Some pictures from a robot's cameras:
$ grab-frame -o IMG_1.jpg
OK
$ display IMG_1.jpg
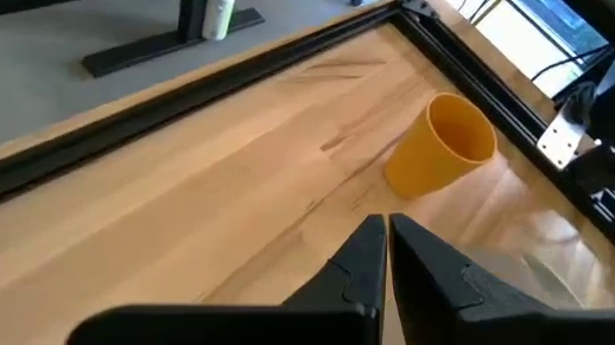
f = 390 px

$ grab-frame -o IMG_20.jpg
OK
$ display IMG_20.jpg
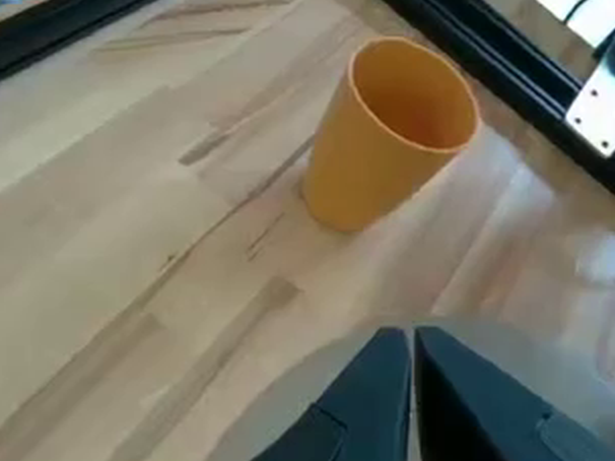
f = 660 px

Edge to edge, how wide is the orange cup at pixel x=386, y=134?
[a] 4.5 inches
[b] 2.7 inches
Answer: [b]
